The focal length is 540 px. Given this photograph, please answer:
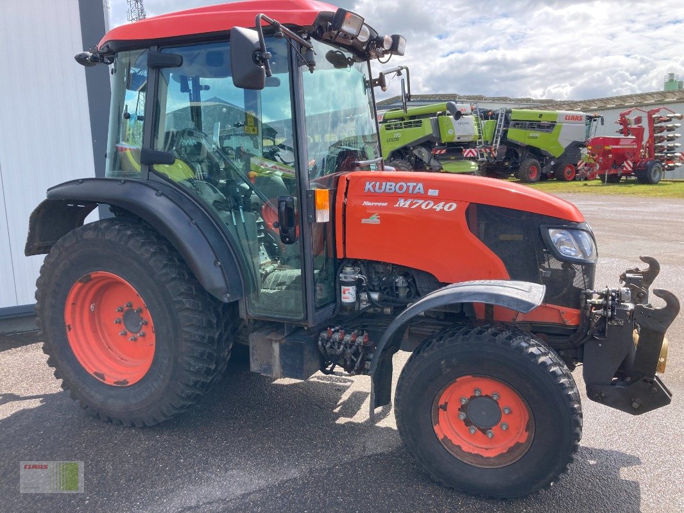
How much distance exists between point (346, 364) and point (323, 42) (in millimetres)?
1880

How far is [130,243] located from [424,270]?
1.73 metres

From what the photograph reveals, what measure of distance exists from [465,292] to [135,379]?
83.7 inches

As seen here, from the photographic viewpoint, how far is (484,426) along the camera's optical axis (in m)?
2.67

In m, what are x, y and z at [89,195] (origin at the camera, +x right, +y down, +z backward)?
(-1.54, -0.37, -3.29)

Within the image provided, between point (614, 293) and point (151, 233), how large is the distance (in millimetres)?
2628

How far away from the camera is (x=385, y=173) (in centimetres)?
323

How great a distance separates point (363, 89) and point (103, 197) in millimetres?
1783

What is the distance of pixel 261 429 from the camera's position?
3.36 m

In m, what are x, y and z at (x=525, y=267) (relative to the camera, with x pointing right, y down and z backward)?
(1.00, 0.06, -2.96)

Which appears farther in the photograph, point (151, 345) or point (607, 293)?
point (151, 345)

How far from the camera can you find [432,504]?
262 centimetres

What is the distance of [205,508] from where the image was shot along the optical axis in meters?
2.62

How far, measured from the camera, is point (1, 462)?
302 centimetres

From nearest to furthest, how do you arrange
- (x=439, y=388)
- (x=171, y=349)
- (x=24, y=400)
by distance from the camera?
(x=439, y=388)
(x=171, y=349)
(x=24, y=400)

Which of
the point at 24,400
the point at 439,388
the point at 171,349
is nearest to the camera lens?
the point at 439,388

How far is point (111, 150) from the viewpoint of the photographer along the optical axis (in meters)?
3.58

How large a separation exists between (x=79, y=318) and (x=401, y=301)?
2.12m

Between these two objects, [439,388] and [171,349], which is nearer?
[439,388]

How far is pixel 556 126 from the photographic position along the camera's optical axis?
2027cm

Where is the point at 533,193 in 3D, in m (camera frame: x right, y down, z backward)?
(1.06, -0.35, -3.00)

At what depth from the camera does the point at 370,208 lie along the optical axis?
3143 millimetres

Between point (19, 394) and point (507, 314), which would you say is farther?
point (19, 394)
